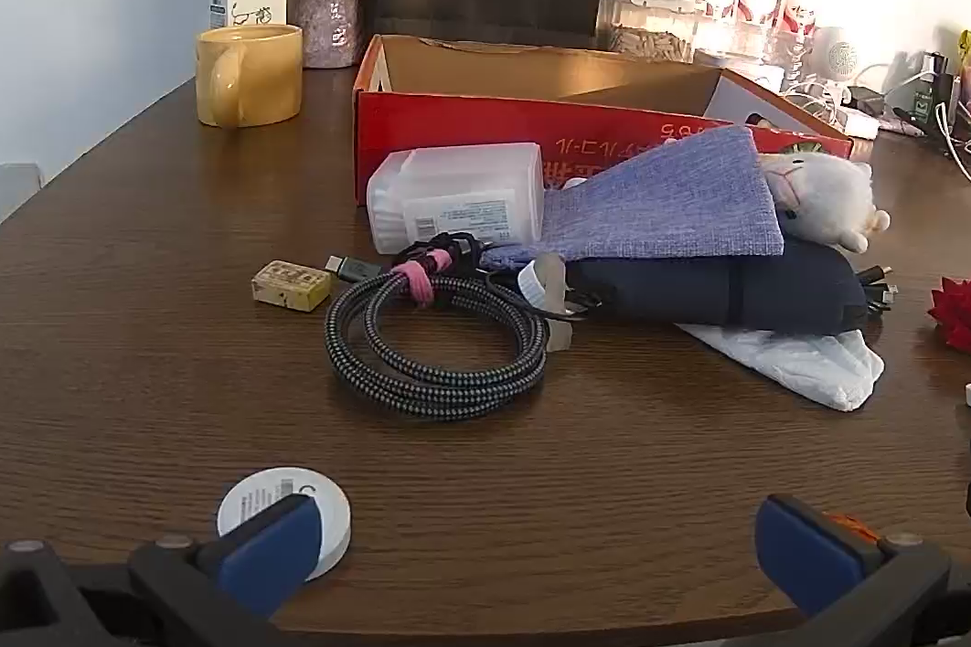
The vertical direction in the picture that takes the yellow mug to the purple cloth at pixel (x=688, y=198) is down.
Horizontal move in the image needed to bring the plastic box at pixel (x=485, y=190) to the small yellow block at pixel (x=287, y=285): left.
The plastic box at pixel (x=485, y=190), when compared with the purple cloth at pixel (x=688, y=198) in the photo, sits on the left.
